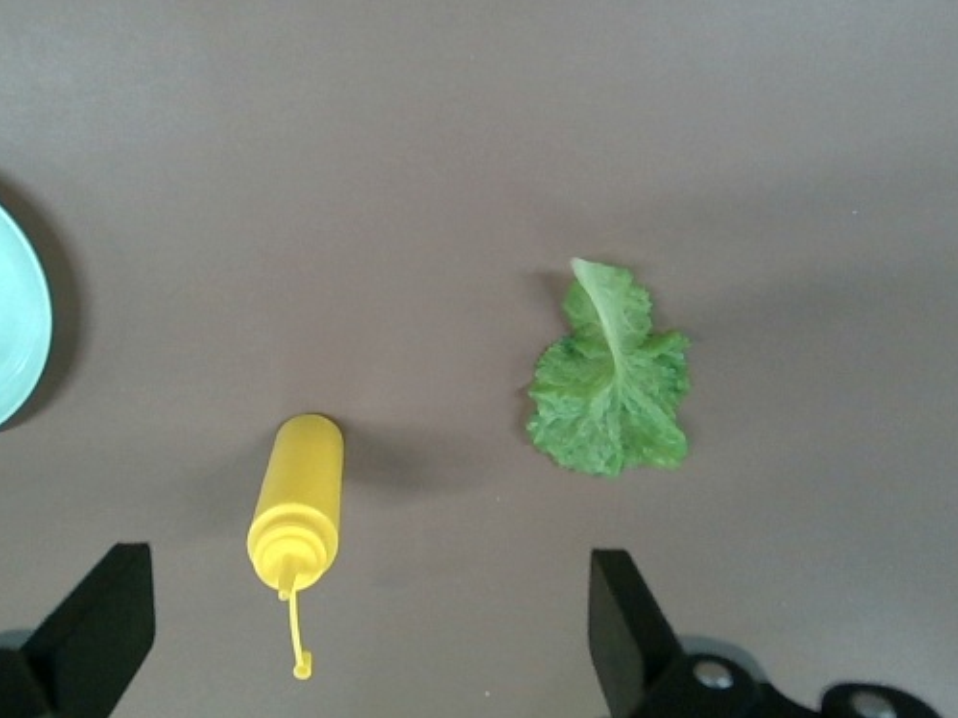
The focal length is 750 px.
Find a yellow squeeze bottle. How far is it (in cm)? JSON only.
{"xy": [292, 536], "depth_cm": 37.9}
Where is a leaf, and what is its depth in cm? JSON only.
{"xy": [607, 388], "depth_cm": 49.5}
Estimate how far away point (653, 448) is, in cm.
51.7
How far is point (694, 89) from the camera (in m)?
0.472
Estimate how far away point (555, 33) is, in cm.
46.1
